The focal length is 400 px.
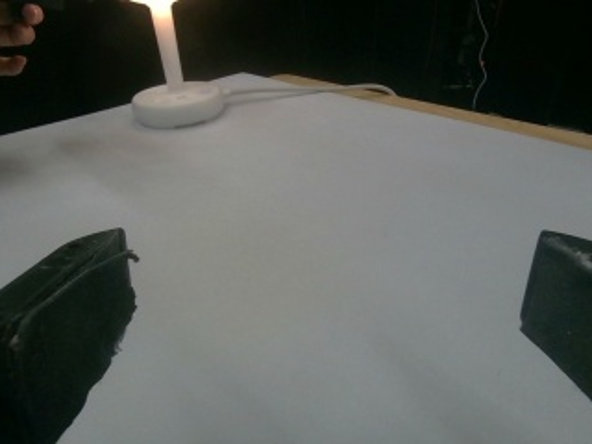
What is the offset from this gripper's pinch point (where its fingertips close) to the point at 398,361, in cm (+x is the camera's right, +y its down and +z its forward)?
(4.4, 6.2, 8.4)

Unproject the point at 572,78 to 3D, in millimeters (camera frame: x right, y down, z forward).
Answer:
(947, -492, 1396)

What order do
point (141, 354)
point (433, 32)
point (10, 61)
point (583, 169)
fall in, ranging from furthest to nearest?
point (433, 32) > point (10, 61) > point (583, 169) > point (141, 354)

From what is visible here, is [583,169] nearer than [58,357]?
No

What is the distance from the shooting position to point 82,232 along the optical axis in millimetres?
305

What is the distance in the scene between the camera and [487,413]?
0.173 meters

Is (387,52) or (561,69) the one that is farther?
(387,52)

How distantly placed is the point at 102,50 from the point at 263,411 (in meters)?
0.631

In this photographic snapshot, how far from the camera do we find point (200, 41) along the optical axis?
31.78 inches

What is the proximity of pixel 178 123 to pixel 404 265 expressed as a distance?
34.1cm

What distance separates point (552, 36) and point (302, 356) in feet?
5.311

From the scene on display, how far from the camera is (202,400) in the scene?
183mm

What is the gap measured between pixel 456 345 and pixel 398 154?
0.232 meters

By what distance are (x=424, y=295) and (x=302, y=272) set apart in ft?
0.243

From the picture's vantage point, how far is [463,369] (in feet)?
0.629

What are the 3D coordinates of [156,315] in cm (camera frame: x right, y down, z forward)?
(-8.1, 5.4, 22.9)

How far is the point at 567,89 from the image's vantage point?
1.420 meters

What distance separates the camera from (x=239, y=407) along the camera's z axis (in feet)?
0.588

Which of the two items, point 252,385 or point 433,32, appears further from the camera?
point 433,32

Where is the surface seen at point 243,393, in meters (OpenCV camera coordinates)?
(-0.024, 0.079, 0.185)

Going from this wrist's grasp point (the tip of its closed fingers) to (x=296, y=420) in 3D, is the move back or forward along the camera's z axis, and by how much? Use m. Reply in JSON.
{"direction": "forward", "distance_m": 0.060}

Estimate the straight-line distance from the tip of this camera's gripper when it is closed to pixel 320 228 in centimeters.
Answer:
18.5

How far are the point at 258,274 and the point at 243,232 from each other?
0.165 ft

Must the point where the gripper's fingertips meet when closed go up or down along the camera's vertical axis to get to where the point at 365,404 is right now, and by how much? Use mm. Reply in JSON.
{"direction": "down", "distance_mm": 74}

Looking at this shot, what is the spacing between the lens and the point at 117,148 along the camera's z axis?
443 mm

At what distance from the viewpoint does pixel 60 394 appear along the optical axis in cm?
6.2

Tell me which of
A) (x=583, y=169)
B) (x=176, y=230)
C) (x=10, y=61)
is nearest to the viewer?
(x=176, y=230)
